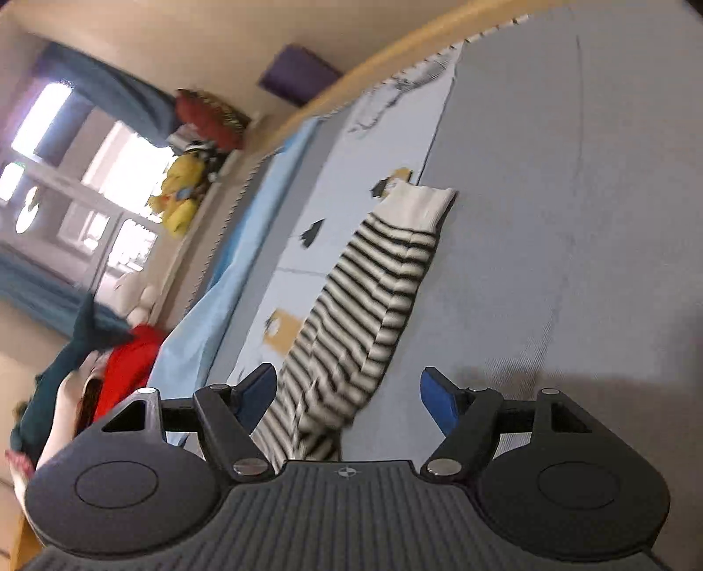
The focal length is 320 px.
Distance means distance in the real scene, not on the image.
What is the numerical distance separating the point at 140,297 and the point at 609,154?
56.02 inches

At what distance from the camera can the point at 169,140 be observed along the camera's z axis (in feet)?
4.536

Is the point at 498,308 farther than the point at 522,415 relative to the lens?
Yes

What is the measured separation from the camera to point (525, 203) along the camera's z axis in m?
0.220

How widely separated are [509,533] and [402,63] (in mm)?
665

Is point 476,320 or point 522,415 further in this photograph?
point 476,320

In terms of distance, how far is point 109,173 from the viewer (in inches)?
63.58

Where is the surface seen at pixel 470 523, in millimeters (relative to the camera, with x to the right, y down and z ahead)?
(20, 37, 42)

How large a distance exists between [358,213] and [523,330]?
0.934 ft

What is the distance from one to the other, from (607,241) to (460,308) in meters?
0.119

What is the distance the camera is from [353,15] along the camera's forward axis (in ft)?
2.284

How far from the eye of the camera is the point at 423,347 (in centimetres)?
25.0

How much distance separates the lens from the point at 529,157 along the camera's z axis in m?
0.228

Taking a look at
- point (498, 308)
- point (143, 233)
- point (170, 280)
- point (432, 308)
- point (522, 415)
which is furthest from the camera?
point (143, 233)

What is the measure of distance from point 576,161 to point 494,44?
0.281 metres

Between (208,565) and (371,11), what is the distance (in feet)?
3.401

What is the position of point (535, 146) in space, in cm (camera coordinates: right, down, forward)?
(16.0, -12.4, 22.7)

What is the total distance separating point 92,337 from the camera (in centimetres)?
82.2

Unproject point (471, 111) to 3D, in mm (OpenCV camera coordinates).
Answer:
(142, -204, 314)

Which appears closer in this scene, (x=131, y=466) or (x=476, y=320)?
(x=131, y=466)

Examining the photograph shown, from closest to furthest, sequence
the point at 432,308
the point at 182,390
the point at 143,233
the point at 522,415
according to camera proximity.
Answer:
the point at 522,415, the point at 432,308, the point at 182,390, the point at 143,233

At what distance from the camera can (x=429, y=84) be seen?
0.415 meters

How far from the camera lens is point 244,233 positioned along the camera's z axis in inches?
33.52
